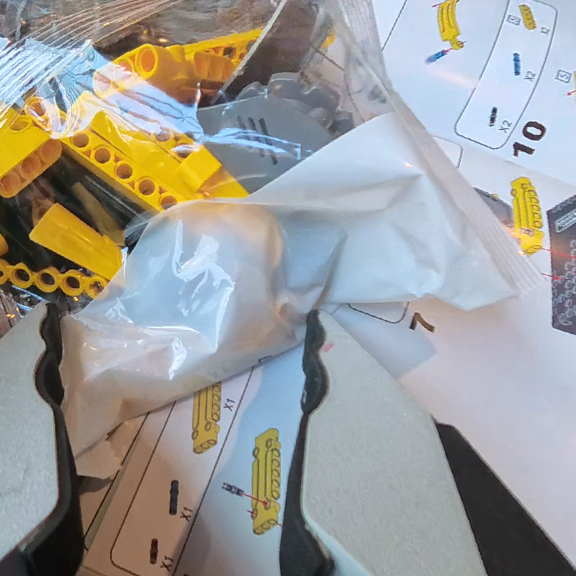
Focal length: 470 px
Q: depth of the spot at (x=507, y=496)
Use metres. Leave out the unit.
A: 0.081
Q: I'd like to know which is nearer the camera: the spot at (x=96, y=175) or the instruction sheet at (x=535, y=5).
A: spot at (x=96, y=175)
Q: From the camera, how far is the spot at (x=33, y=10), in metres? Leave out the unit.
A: 0.142
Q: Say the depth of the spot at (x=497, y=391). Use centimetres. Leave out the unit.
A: 15.6
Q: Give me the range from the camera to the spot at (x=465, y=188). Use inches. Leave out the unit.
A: 5.1
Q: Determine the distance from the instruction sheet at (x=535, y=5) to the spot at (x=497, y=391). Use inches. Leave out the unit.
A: 6.2
